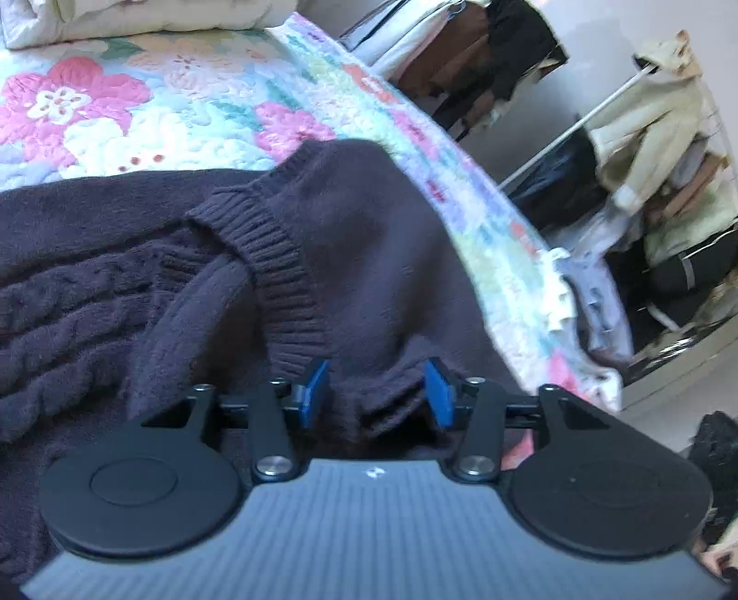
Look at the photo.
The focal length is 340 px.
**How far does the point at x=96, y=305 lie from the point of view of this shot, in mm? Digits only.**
128

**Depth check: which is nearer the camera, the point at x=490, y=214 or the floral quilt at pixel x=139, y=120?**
floral quilt at pixel x=139, y=120

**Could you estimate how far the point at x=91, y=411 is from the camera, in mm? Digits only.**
106

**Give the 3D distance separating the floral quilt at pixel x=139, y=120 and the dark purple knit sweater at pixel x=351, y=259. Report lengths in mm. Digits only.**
208

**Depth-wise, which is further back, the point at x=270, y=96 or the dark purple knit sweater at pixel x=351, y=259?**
point at x=270, y=96

